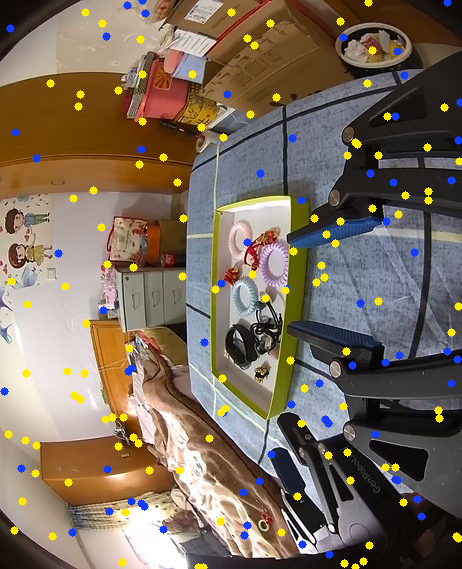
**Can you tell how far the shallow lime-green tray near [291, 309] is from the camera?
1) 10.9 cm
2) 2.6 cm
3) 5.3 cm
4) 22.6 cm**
4

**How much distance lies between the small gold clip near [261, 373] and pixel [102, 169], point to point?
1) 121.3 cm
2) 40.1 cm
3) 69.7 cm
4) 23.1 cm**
1

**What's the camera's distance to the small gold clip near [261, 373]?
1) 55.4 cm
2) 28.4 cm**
2

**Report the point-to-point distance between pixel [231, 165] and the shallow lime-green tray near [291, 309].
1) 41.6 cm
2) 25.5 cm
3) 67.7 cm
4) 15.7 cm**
2

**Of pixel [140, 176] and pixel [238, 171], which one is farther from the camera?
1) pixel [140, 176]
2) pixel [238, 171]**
1

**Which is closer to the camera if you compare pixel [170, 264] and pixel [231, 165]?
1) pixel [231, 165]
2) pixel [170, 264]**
1

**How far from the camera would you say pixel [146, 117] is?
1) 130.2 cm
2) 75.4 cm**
2

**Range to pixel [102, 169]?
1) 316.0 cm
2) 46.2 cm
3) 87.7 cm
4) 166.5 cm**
3

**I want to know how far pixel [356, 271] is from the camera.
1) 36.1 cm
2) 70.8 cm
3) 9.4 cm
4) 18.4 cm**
4

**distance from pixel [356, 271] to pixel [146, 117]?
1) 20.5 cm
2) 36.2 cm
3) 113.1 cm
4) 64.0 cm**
3

